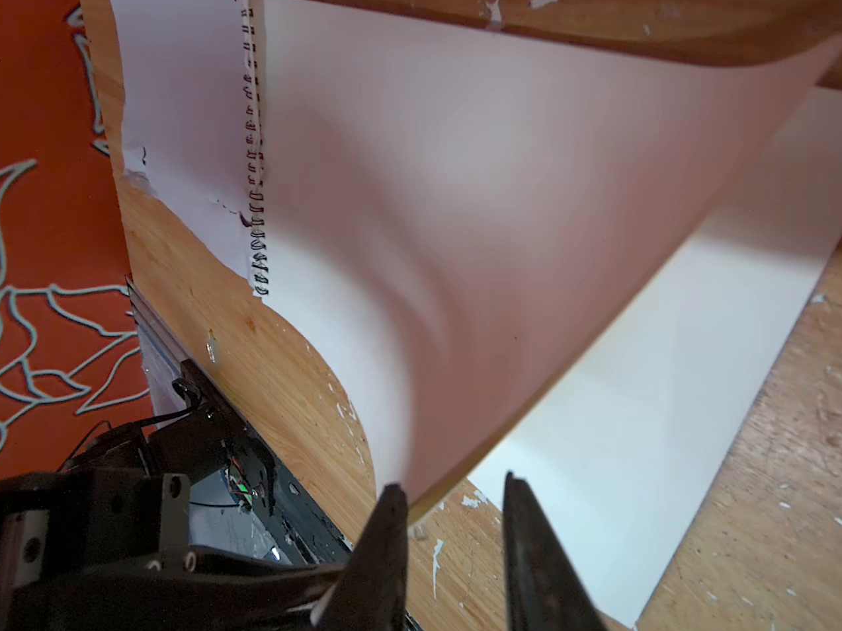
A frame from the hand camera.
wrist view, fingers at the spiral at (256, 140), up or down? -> Up
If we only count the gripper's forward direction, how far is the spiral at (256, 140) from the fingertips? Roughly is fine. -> 23 centimetres
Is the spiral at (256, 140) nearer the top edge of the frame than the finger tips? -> Yes
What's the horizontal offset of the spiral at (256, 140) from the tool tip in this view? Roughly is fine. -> Left 13 centimetres
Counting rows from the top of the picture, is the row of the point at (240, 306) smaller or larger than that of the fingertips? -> Smaller
